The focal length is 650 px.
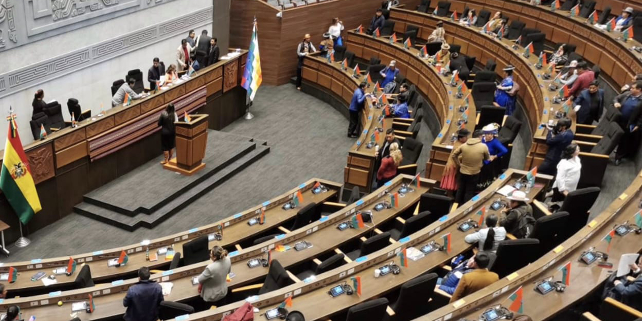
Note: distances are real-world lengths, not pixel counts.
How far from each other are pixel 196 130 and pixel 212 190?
92 cm

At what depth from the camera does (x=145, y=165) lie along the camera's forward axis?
9.89 m

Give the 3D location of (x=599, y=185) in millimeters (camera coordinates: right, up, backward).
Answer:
(3281, -298, -7637)

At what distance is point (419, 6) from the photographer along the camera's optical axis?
52.0 feet

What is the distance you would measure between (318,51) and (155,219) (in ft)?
21.7

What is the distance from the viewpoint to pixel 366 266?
5871 mm

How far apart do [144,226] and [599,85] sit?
7577mm

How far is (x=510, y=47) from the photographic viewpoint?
11914 mm

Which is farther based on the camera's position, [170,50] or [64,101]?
[170,50]

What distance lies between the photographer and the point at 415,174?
331 inches

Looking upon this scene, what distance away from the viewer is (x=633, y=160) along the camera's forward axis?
322 inches

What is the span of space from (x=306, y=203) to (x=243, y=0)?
7.14 metres

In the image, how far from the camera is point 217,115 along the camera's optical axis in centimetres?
1152

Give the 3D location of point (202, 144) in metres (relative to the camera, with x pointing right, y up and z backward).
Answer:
(-1.76, 0.24, -9.60)

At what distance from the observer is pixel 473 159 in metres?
7.39

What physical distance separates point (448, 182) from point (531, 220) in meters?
1.73

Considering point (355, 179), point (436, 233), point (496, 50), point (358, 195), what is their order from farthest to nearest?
1. point (496, 50)
2. point (355, 179)
3. point (358, 195)
4. point (436, 233)

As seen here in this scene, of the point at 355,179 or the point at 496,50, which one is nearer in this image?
the point at 355,179

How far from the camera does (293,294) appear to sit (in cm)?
541

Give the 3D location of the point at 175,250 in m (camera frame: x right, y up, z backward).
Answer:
(-1.52, -0.94, -6.78)

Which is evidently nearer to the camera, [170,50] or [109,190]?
[109,190]

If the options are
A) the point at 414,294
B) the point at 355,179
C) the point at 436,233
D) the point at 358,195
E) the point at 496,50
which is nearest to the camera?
the point at 414,294

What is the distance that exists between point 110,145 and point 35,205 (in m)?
1.47
